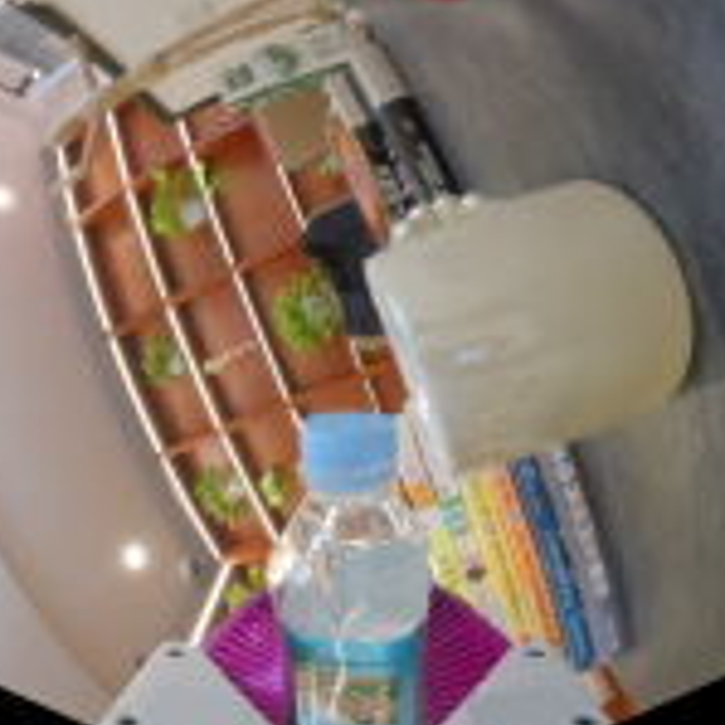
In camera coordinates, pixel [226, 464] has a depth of 7.8 ft.
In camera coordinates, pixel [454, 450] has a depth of 0.4 ft.
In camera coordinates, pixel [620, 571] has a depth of 0.6 ft.
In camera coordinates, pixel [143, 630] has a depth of 5.6 ft.
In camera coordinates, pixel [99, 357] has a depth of 7.4 ft.
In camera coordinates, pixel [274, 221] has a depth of 7.7 ft.
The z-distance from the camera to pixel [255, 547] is 8.1 ft.
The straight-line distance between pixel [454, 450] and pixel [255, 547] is 8.9 ft.
